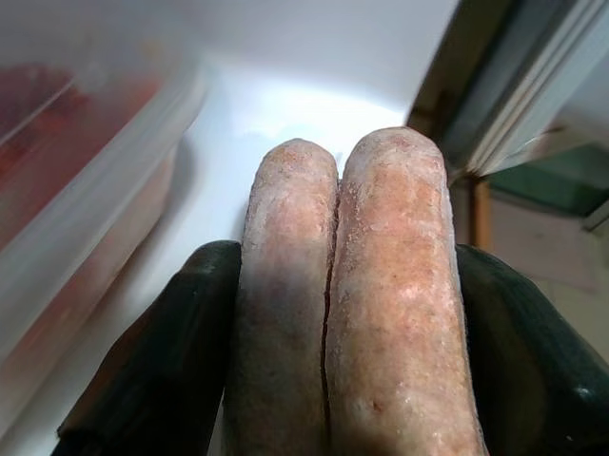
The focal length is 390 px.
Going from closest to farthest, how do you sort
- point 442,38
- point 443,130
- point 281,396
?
1. point 281,396
2. point 442,38
3. point 443,130

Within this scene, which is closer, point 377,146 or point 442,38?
point 377,146

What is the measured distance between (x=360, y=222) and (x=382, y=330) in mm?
21

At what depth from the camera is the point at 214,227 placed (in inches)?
5.79

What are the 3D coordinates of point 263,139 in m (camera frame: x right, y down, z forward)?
(-0.021, -0.042, 0.183)

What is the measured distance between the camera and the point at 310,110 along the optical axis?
194 millimetres

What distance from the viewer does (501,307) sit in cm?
6.4

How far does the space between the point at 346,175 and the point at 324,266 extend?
0.92 inches

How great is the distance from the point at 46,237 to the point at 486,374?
8.4 centimetres

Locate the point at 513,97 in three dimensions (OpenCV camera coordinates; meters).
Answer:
(0.103, -0.066, 0.192)

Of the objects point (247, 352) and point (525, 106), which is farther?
point (525, 106)

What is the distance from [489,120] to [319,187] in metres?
0.163

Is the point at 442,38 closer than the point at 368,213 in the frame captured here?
No

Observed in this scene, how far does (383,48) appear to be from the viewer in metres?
0.174

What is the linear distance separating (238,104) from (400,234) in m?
0.143

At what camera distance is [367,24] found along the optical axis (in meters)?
0.166

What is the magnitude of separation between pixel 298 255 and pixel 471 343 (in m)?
0.035

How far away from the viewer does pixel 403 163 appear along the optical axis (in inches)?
3.04

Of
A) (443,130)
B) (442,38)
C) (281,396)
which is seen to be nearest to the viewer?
(281,396)

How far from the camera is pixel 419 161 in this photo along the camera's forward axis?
7.9cm

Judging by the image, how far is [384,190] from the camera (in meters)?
0.074

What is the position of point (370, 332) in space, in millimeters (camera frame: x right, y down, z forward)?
(10, 17, 61)

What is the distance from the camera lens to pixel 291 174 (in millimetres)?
84
